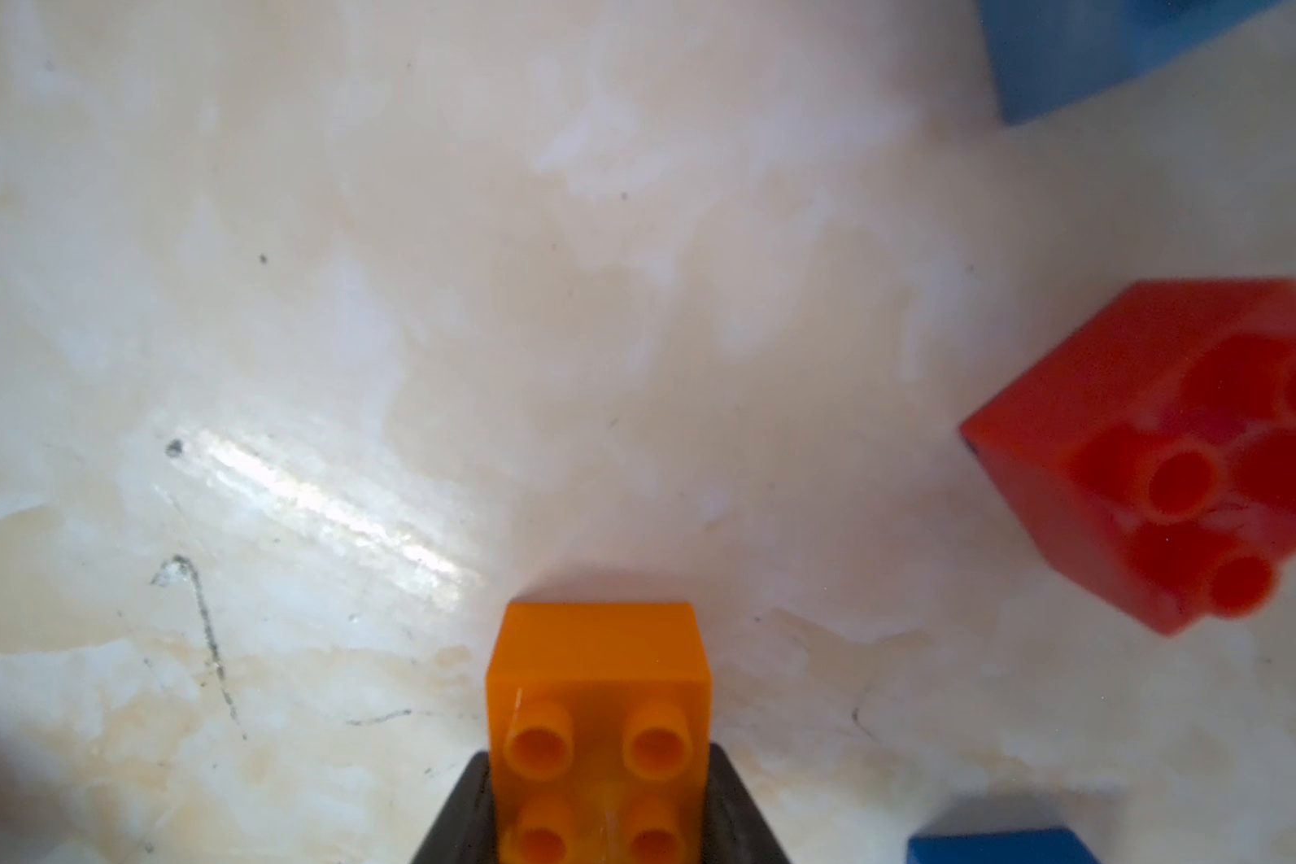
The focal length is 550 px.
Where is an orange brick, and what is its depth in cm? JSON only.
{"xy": [600, 668], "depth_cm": 7.9}
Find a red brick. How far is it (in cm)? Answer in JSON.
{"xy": [1191, 456], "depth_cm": 6.5}
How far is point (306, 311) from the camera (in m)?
0.082
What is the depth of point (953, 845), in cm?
10.5
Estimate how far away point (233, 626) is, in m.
0.095
